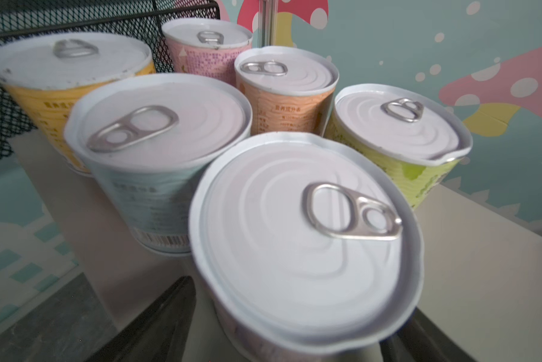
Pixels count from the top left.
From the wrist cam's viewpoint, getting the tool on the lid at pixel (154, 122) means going up.
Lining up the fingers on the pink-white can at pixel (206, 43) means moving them 5.7 centimeters left and 10.3 centimeters up.
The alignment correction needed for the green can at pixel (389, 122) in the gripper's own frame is 6.2 centimeters right and 6.1 centimeters up.
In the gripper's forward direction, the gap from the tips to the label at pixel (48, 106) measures 4.7 centimeters.
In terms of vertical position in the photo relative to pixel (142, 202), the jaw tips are further down.
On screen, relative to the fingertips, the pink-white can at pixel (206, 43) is higher.
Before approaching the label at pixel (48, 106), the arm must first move 11.8 centimeters left and 7.0 centimeters up.
